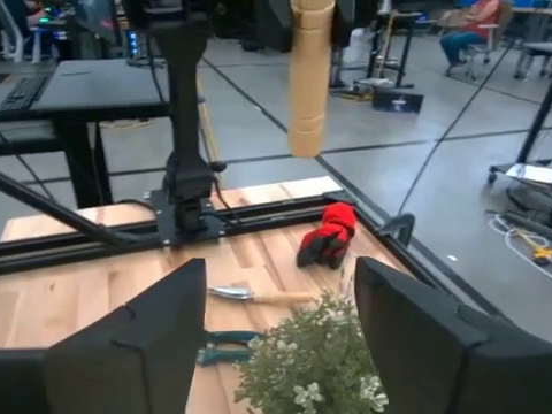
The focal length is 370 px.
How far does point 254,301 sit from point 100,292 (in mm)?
256

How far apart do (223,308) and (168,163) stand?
0.890 feet

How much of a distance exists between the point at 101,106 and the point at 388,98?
12.884 feet

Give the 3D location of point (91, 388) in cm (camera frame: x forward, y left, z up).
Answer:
(4.0, 2.1, -2.0)

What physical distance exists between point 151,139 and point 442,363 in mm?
3549

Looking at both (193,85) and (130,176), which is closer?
(193,85)

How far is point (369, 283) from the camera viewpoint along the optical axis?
0.097 m

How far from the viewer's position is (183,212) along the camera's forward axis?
2.280 feet

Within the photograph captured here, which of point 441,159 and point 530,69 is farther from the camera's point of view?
point 530,69

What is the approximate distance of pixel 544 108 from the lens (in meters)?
2.775

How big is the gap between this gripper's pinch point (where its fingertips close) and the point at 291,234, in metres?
0.667

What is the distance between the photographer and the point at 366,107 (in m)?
4.519

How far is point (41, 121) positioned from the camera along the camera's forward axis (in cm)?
104.6

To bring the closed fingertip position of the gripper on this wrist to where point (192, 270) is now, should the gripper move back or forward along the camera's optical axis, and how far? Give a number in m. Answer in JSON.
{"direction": "back", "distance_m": 0.019}

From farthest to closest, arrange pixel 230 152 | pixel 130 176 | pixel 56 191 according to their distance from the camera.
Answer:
pixel 230 152 → pixel 130 176 → pixel 56 191

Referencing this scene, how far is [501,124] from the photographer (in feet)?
13.867

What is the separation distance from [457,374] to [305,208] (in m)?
0.782

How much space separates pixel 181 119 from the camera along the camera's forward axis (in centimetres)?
58.5

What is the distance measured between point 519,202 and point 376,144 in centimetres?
128.4

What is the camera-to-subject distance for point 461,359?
0.210 feet

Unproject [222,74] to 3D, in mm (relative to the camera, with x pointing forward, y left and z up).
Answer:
(5480, 798, 1966)

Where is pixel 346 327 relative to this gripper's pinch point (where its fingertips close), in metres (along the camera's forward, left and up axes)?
(0.207, -0.057, -0.081)

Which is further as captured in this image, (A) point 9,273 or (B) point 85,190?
(B) point 85,190

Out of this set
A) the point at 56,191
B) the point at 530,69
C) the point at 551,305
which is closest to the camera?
the point at 551,305

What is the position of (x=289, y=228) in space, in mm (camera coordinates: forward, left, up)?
(791, -26, -45)

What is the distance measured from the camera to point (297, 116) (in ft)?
0.543

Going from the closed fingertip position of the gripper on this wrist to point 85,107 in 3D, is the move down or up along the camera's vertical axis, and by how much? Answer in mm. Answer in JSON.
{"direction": "up", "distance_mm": 290}
